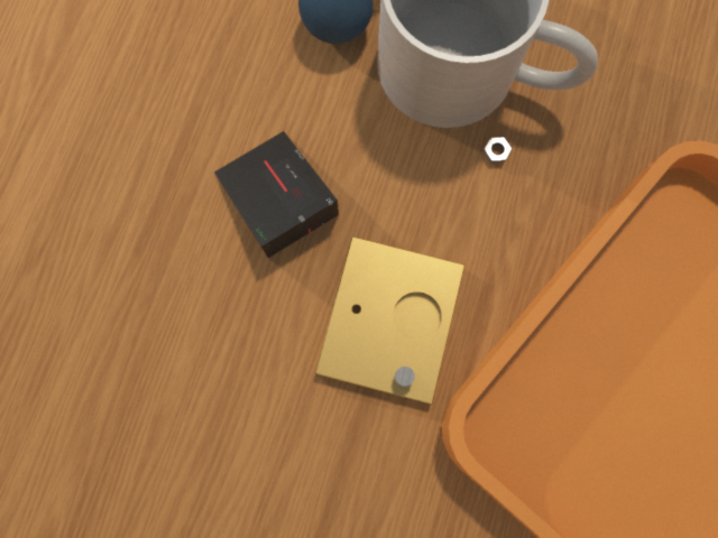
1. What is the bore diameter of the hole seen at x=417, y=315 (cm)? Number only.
2.6
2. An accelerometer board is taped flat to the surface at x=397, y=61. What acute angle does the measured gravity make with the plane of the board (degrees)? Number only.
0
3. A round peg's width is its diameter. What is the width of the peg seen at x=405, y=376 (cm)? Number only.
1.0
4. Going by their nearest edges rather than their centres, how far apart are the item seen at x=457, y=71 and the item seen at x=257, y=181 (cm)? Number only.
6.3
